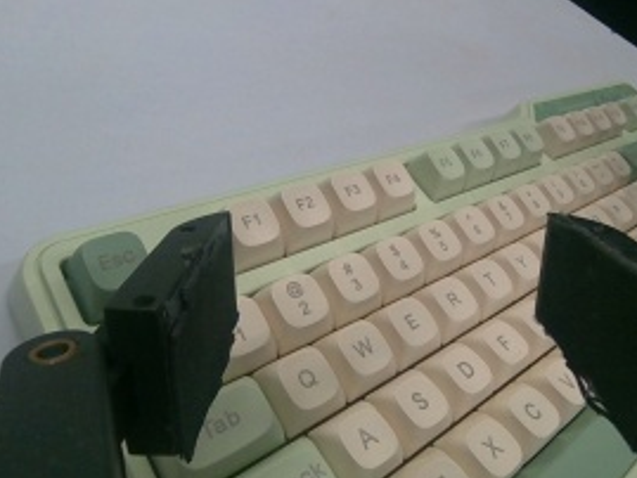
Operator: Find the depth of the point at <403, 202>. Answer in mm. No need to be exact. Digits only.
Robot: 176
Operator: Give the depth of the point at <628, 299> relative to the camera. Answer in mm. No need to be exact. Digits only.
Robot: 74
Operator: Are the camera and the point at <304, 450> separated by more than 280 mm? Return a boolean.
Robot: false
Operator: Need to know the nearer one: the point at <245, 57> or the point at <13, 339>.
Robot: point at <13, 339>
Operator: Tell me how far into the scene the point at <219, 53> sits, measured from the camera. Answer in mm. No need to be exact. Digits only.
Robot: 272
